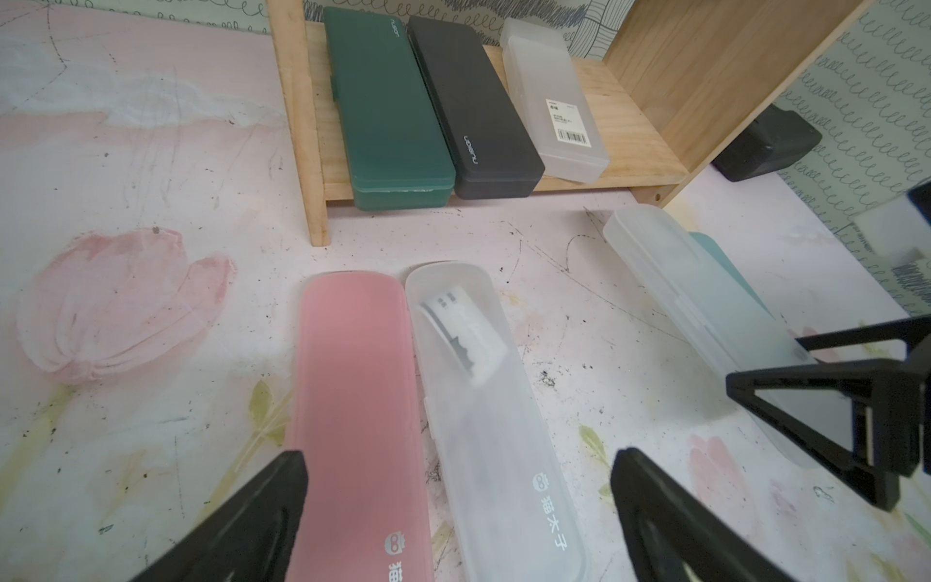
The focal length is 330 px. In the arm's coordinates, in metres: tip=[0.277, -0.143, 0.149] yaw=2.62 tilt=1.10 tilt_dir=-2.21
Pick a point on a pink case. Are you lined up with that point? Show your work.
Pink case: pixel (363, 534)
Spot straight below the gripper: (414, 499)
Gap right in the picture ≈ -0.026 m
Gap up in the picture ≈ -0.016 m
Picture right, in the arm's axes = (cos(yaw), sin(yaw)) = (cos(2.62), sin(2.62)) = (-0.867, 0.498)
Picture up, in the arm's axes = (-sin(yaw), cos(yaw)) = (-0.498, -0.867)
Move = gap right * picture right + gap up * picture up = -0.026 * (-0.867, 0.498) + (-0.016) * (-0.498, -0.867) = (0.031, 0.001) m
Goal = tip + move = (0.277, -0.143) + (0.031, 0.001) = (0.308, -0.142) m
Distance to move = sqrt(0.031^2 + 0.001^2) = 0.031 m
Lined up (within 0.02 m)? 0.031 >= 0.02, so no
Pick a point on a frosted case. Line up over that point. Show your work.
Frosted case: pixel (512, 508)
Spot straight below the gripper: (414, 499)
Gap right in the picture ≈ 0.065 m
Gap up in the picture ≈ -0.003 m
Picture right, in the arm's axes = (cos(yaw), sin(yaw)) = (cos(2.62), sin(2.62)) = (-0.867, 0.498)
Picture up, in the arm's axes = (-sin(yaw), cos(yaw)) = (-0.498, -0.867)
Move = gap right * picture right + gap up * picture up = 0.065 * (-0.867, 0.498) + (-0.003) * (-0.498, -0.867) = (-0.055, 0.035) m
Goal = tip + move = (0.277, -0.143) + (-0.055, 0.035) = (0.222, -0.108) m
Distance to move = sqrt((-0.055)^2 + 0.035^2) = 0.065 m
Already lined up (within 0.02 m)? 0.065 >= 0.02, so no
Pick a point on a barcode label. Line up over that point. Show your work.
Barcode label: pixel (564, 112)
Spot straight below the gripper: (414, 499)
Gap right in the picture ≈ 0.103 m
Gap up in the picture ≈ 0.274 m
Picture right, in the arm's axes = (cos(yaw), sin(yaw)) = (cos(2.62), sin(2.62)) = (-0.867, 0.498)
Picture up, in the arm's axes = (-sin(yaw), cos(yaw)) = (-0.498, -0.867)
Move = gap right * picture right + gap up * picture up = 0.103 * (-0.867, 0.498) + 0.274 * (-0.498, -0.867) = (-0.226, -0.186) m
Goal = tip + move = (0.277, -0.143) + (-0.226, -0.186) = (0.051, -0.329) m
Distance to move = sqrt((-0.226)^2 + (-0.186)^2) = 0.293 m
Already lined up (within 0.02 m)? 0.293 >= 0.02, so no
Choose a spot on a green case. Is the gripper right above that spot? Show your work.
Green case: pixel (402, 172)
Spot straight below the gripper: (414, 499)
Gap right in the picture ≈ -0.030 m
Gap up in the picture ≈ 0.163 m
Picture right, in the arm's axes = (cos(yaw), sin(yaw)) = (cos(2.62), sin(2.62)) = (-0.867, 0.498)
Picture up, in the arm's axes = (-sin(yaw), cos(yaw)) = (-0.498, -0.867)
Move = gap right * picture right + gap up * picture up = -0.030 * (-0.867, 0.498) + 0.163 * (-0.498, -0.867) = (-0.055, -0.156) m
Goal = tip + move = (0.277, -0.143) + (-0.055, -0.156) = (0.222, -0.299) m
Distance to move = sqrt((-0.055)^2 + (-0.156)^2) = 0.165 m
Lined up (within 0.02 m)? 0.165 >= 0.02, so no
